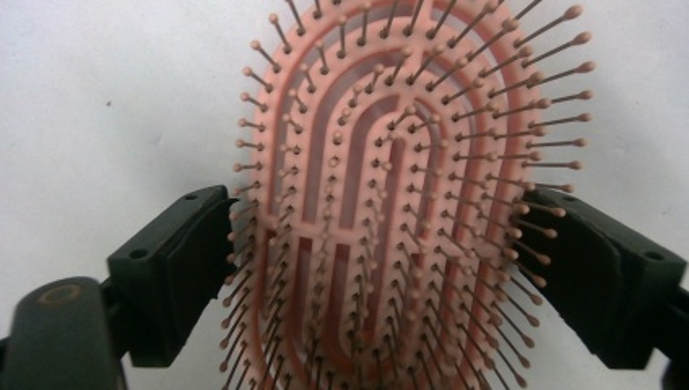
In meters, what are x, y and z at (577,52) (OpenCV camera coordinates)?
(0.063, -0.038, 0.094)

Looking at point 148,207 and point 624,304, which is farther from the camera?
point 148,207

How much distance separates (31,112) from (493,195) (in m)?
0.122

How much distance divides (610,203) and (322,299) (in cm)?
8.7

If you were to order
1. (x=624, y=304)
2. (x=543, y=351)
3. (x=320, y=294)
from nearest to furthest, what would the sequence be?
(x=624, y=304), (x=320, y=294), (x=543, y=351)

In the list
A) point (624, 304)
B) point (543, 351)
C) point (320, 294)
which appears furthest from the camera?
point (543, 351)

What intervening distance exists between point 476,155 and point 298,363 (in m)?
0.066

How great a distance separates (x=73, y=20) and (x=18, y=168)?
0.144 feet

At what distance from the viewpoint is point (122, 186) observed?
10.0 centimetres

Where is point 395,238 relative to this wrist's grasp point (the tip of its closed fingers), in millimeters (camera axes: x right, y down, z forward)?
(3, 3, -32)

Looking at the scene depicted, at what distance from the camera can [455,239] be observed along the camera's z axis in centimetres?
8.1

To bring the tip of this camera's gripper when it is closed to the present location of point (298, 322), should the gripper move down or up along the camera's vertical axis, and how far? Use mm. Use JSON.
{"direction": "down", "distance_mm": 25}

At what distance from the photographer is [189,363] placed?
11.0 centimetres

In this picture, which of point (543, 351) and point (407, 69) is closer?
point (407, 69)

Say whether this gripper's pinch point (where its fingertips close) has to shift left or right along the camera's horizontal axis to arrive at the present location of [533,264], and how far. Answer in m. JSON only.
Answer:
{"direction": "right", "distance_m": 0.035}

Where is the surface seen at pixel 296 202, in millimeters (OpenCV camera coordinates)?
(-11, 2, 80)

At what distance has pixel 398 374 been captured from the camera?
86 mm

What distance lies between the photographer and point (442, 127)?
0.075 m

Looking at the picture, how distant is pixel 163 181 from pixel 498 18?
3.63 inches

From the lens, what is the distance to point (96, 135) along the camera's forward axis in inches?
3.82

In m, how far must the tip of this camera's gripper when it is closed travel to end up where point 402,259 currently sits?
0.032

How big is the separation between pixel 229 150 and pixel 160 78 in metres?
0.026

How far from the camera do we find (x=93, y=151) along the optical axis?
0.321ft

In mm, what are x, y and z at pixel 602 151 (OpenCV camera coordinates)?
(73, -12, 99)

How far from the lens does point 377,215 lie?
78 millimetres

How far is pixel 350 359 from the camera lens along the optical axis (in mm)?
86

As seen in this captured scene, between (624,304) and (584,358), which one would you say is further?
(584,358)
